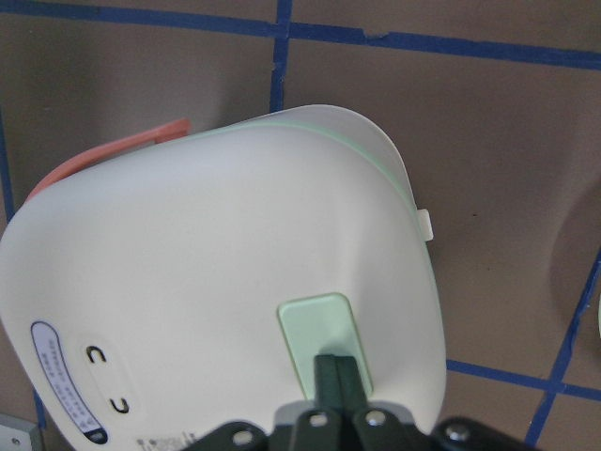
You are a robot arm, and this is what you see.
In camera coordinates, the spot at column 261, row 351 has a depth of 155 millimetres.
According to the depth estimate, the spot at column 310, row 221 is 141 millimetres from the camera.
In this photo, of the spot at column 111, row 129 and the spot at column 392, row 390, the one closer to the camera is the spot at column 392, row 390.
